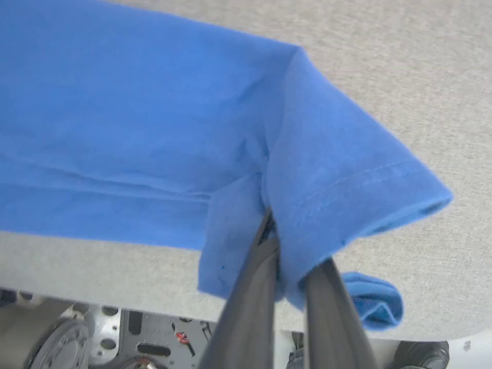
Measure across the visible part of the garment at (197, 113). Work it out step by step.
Actual size ≈ 13.7 cm
Edge pixels: (165, 245), (219, 27)
Size in the image = √((219 − 165)² + (245 − 27)²) = 225 px
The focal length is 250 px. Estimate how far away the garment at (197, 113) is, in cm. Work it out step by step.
Distance = focal length × actual size ÷ size in the image = 250 × 13.7 ÷ 225 = 15.2 cm
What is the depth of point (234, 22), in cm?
14.5
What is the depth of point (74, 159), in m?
0.15
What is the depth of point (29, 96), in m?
0.14
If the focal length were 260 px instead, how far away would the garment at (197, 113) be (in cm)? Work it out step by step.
Distance = focal length × actual size ÷ size in the image = 260 × 13.7 ÷ 225 = 15.8 cm
